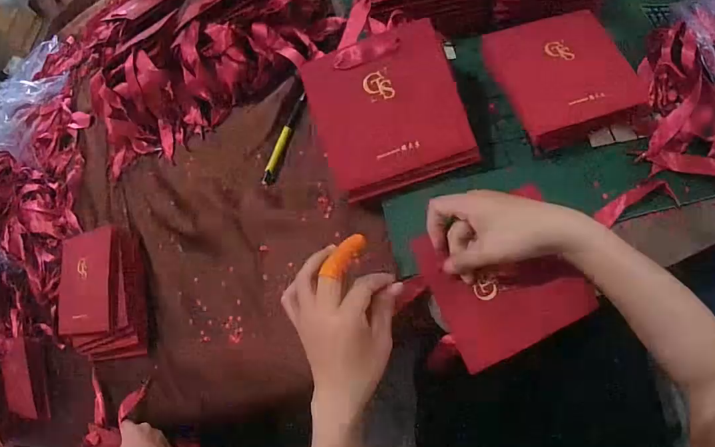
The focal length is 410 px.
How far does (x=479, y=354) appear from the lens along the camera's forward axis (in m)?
0.346

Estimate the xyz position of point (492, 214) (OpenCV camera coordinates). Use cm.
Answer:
(10.8, -0.8, 31.8)

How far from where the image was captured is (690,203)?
32.6 centimetres

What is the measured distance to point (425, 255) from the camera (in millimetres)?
385

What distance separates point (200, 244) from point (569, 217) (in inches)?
16.37

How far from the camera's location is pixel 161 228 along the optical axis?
0.513m

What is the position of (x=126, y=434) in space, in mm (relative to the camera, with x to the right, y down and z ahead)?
(-289, 243, 387)

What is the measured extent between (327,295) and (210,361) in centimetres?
22.5

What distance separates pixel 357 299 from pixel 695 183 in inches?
14.67

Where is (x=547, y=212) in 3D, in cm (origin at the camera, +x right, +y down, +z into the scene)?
(15.0, -1.0, 30.1)

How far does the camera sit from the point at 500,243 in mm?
312

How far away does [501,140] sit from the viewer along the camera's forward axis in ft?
1.320

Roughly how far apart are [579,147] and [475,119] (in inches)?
4.53

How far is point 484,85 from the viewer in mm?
424

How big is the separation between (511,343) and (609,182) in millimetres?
194

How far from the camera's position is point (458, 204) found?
34.4 cm

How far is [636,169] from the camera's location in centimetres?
35.1
